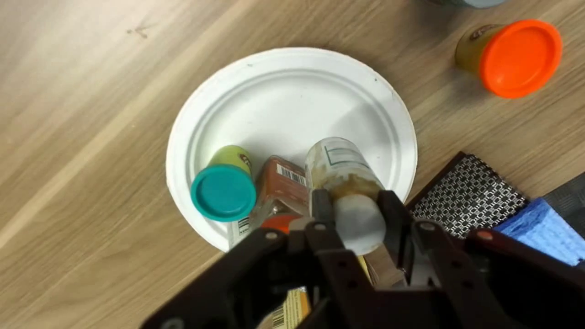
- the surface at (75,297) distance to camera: 38cm
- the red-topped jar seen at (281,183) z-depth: 26cm
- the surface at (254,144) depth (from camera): 30cm
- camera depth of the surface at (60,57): 26cm
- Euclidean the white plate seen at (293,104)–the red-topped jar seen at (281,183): 7cm
